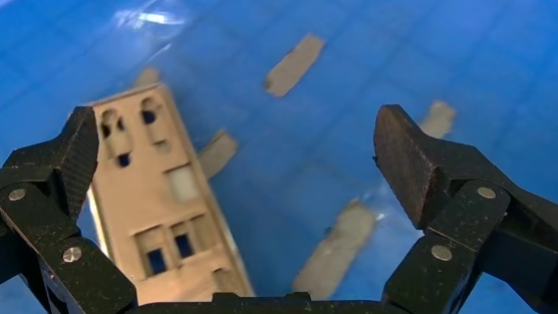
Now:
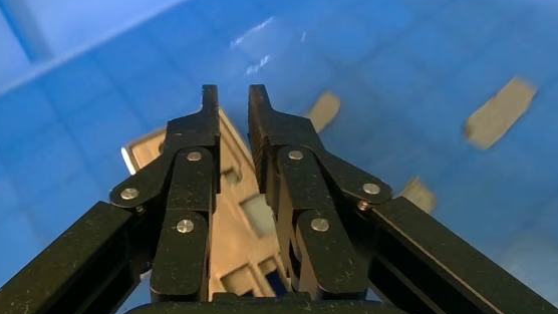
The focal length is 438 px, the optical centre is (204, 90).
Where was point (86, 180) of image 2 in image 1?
out of view
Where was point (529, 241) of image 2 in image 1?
[310, 165]
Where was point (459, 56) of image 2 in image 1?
[264, 21]
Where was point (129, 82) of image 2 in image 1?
out of view
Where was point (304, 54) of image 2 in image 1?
[130, 35]
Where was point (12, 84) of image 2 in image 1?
out of view
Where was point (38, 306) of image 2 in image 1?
on the gripper
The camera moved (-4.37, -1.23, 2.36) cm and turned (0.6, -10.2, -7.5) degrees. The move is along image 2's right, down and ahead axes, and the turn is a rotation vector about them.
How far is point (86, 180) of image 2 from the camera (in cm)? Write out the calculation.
Same point in image 1: out of view, so can't triangulate
Depth ≈ 18.3 cm
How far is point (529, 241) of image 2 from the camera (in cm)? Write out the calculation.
Same point in image 1: (310, 165)
Lens distortion: small
Without the rotation = (310, 165) rotated by (-0.6, 10.2, 7.5) degrees = (385, 194)
Disparity in x = 385 - 529 = -144 px
Pixels from centre = 385 - 204 = 181 px
Depth = (focal length * move right - pixels from centre * move ahead) / disparity = (438 * (-4.37) - 181 * 2.36) / (-144) = (-1914.06 - 427.16) / (-144) = -2341.22 / (-144) = 16.3 cm
